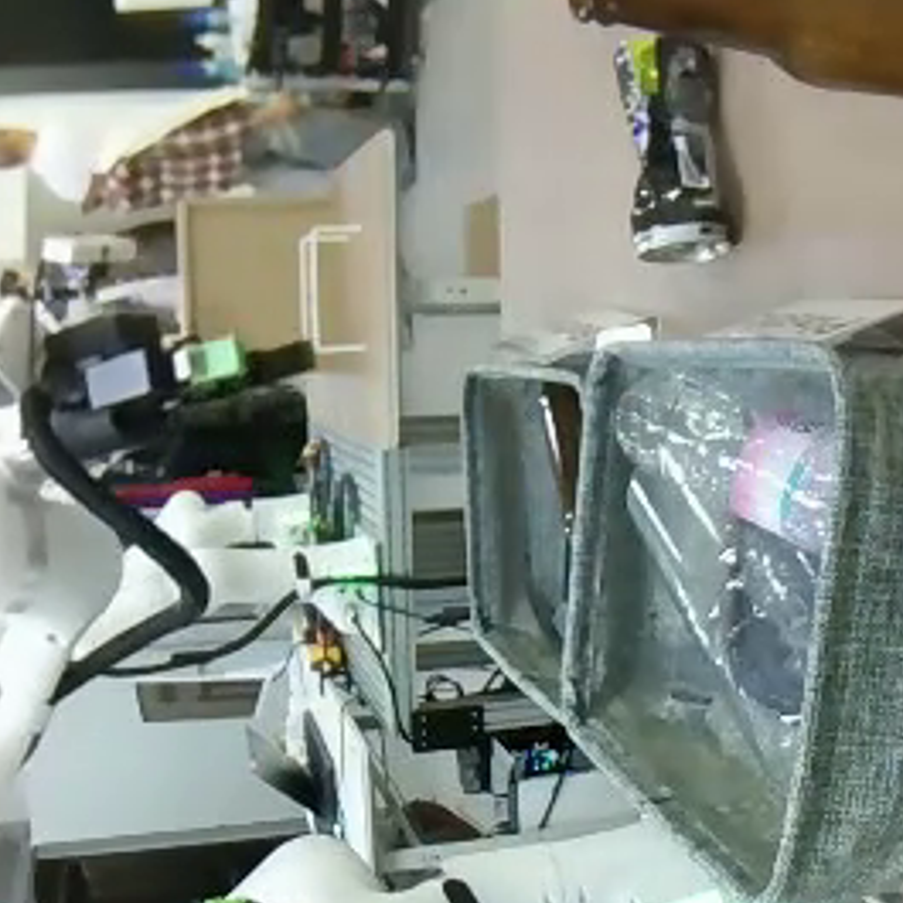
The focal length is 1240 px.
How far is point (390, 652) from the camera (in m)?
2.314
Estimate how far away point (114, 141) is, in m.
4.896
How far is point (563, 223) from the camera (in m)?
0.940
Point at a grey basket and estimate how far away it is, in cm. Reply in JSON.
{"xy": [833, 839], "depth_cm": 44.7}
